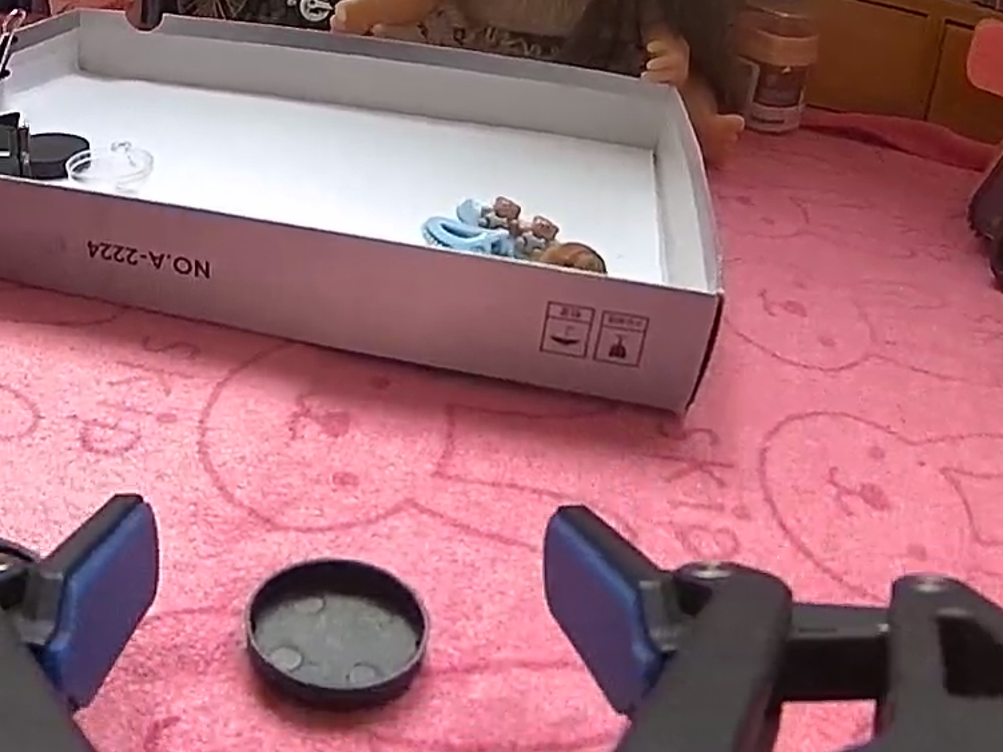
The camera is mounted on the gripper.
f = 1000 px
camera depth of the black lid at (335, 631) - 17.6 centimeters
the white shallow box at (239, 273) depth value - 26.4 centimeters
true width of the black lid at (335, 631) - 3.3 centimeters
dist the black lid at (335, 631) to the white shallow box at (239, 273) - 11.4 centimeters
